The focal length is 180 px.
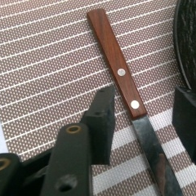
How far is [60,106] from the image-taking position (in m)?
0.142

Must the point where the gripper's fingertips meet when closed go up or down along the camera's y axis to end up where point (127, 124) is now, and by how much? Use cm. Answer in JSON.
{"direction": "down", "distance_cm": 1.8}

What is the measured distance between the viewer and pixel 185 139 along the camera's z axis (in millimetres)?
82

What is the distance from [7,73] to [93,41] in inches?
2.88

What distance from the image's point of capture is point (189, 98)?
80 mm

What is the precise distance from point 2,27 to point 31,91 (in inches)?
2.52

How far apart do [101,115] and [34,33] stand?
0.117 m

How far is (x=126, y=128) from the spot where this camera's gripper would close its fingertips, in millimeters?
34

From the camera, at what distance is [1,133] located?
0.140 m

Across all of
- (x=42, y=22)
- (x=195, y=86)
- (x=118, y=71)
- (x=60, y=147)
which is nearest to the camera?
(x=60, y=147)

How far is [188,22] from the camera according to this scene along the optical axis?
0.129 m

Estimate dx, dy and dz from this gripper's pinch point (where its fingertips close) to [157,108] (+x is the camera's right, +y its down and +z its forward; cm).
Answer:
(1.9, 0.6, 2.7)

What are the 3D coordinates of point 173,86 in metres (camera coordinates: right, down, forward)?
(0.062, -0.010, 0.139)

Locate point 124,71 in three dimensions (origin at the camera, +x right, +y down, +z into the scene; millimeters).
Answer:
(21, -20, 136)

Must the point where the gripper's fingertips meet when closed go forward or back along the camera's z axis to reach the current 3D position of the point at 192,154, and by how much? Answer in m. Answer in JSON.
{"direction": "back", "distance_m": 0.034}

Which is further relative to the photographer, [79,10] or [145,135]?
[79,10]

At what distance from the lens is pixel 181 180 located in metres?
0.122

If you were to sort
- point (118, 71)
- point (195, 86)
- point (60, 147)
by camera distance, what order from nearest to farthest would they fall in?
1. point (60, 147)
2. point (195, 86)
3. point (118, 71)

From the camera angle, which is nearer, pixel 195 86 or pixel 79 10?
pixel 195 86

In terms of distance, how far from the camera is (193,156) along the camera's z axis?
73mm

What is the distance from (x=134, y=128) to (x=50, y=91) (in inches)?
2.80

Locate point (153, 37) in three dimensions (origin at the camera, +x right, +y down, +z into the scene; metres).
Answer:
(0.049, -0.054, 0.151)

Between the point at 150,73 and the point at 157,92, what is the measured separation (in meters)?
0.017

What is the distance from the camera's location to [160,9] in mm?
158

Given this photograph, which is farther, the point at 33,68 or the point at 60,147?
the point at 33,68

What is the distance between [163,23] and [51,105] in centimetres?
12.0

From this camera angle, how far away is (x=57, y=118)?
0.458 ft
